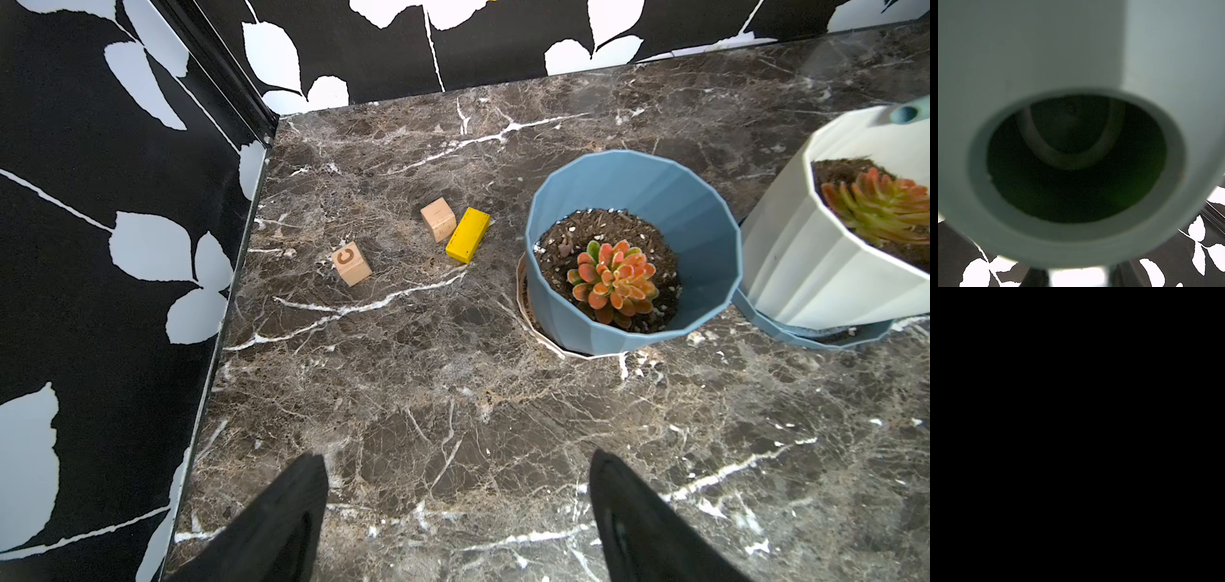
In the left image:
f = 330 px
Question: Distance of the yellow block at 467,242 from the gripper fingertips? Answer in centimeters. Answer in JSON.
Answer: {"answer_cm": 28.2}

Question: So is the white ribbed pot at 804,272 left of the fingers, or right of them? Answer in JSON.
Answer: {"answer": "right"}

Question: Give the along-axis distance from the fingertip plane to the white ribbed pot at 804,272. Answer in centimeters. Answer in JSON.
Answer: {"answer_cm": 15.4}

